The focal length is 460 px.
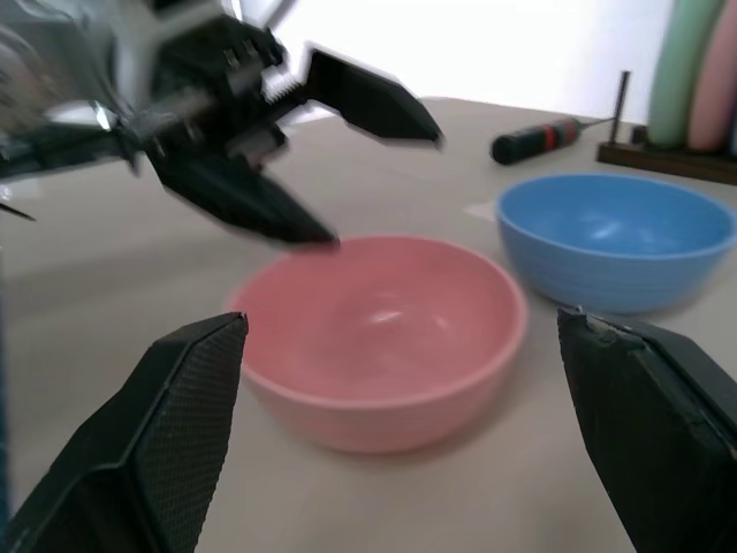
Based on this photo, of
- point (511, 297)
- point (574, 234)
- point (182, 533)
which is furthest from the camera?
point (574, 234)

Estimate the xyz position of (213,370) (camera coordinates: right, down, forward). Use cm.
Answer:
(-2.6, 1.7, 8.0)

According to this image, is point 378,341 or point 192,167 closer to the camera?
point 192,167

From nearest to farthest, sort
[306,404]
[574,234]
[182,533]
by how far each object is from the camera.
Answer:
[182,533] → [306,404] → [574,234]

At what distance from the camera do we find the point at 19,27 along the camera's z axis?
0.651ft

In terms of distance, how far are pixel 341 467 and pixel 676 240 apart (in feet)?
0.876

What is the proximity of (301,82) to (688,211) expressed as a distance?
26.2 centimetres

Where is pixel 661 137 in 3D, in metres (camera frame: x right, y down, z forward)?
(0.321, -0.149, 0.485)

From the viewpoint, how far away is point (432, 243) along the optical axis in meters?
0.250

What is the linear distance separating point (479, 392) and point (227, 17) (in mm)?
173

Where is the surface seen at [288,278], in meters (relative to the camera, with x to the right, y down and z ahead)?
(-0.040, 0.001, 0.244)

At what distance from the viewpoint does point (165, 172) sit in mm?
162

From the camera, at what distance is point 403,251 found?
257mm

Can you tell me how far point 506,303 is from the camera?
22.4cm

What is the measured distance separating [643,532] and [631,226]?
0.988 ft

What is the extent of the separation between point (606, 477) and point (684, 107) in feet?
1.692

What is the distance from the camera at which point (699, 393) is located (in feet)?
0.204

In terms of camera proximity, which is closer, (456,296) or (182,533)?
(182,533)

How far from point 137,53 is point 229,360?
0.137 m

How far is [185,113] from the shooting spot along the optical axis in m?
0.168

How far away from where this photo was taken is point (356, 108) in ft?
0.699

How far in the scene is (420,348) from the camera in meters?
0.248
